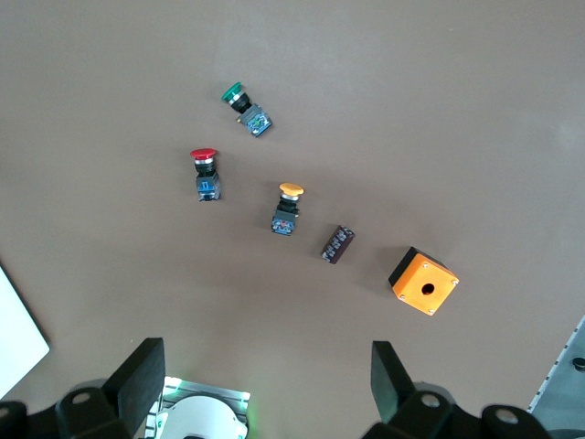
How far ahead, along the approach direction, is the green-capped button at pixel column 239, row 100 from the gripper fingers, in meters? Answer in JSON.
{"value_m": 0.378}

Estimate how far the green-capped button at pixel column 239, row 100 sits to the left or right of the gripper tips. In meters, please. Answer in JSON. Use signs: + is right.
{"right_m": -0.067}

